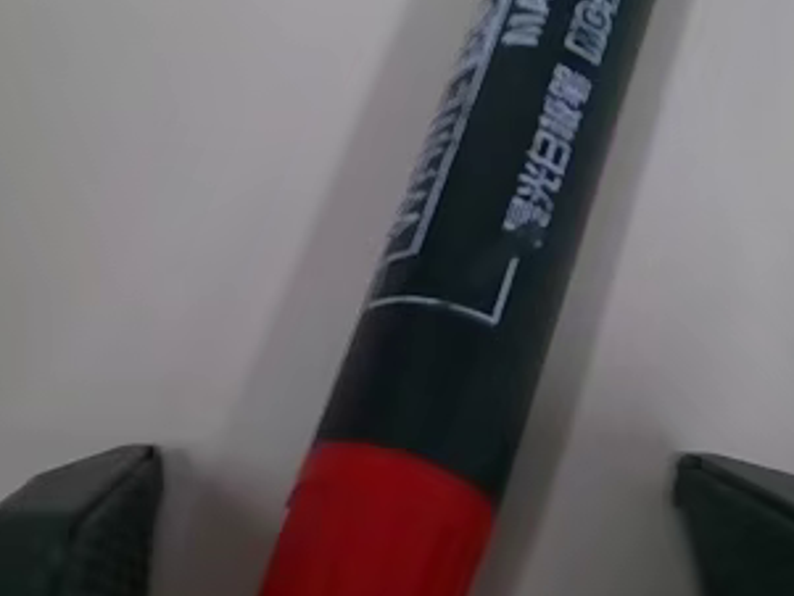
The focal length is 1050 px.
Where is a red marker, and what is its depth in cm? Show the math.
Pixel: (407, 470)
Endpoints: (372, 285), (546, 345)
Apparent span = sqrt((546 - 372)**2 + (345 - 285)**2) = 184 px
Physical span ~ 1.7 cm
Depth = focal length * physical span / apparent span = 1050 * 1.7 / 184 = 9.7 cm
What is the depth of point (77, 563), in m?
0.074
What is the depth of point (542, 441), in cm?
11.0
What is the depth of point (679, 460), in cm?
10.1
